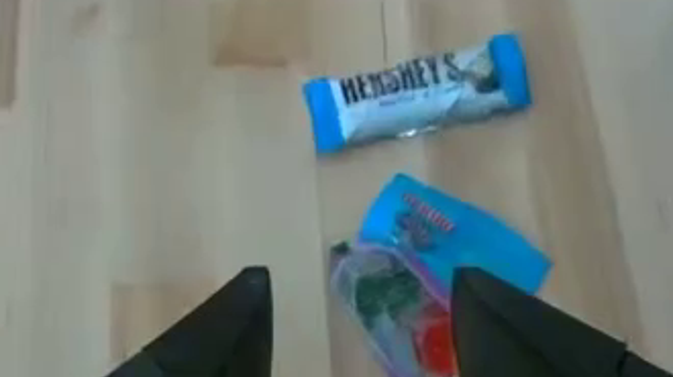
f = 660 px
What's the approach-axis offset to the blue packet at column 431, row 247 from the fingertips in inches? Use a full sentence. -> Depth-wise, along the approach, the blue packet at column 431, row 247 lies in front of the fingers by 5.4 in.
How far to go forward till I'm level with the blue-and-white bar at column 417, row 96 in inches? Use a full sentence. -> Ignoring sideways offset, the blue-and-white bar at column 417, row 96 is ahead of the fingertips along the tool axis by 6.9 in.
Check whether the end effector's approach axis comes within 0.72 in of the blue-and-white bar at column 417, row 96. -> Nope.
How far left or right of the fingertips is the blue packet at column 431, row 247 in inches? Use a full sentence. -> Seen from the wrist camera, the blue packet at column 431, row 247 is offset from the fingertips by 1.5 in to the right.
